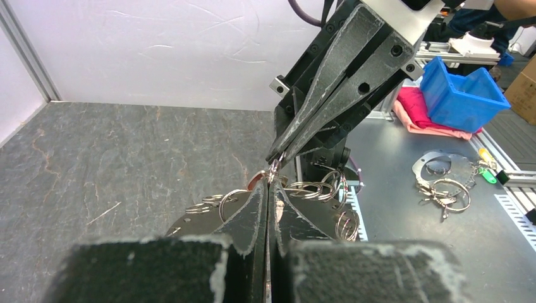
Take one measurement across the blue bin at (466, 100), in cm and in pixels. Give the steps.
Actual size ≈ 24.2 cm
Opposite edges: (420, 86), (508, 107)
Size in the image = √((508 − 420)² + (107 − 86)²) = 90 px
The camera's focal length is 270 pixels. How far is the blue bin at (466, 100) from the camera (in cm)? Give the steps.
Distance = focal length × actual size / size in the image = 270 × 24.2 / 90 = 72.6 cm
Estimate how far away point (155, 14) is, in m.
0.672
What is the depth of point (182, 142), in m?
0.698
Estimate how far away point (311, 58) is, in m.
0.219
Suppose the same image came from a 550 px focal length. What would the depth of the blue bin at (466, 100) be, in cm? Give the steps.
Distance = focal length × actual size / size in the image = 550 × 24.2 / 90 = 147.9 cm
